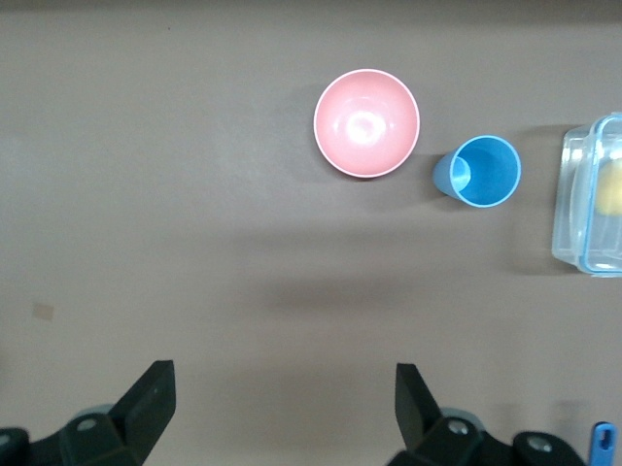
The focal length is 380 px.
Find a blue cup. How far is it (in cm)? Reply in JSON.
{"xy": [478, 174], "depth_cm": 51.9}
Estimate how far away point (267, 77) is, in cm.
52.4
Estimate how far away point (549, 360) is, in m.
0.580
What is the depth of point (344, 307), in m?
0.565
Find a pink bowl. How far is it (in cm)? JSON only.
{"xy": [365, 121], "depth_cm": 52.1}
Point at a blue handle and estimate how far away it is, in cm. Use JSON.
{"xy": [604, 432], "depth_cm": 49.6}
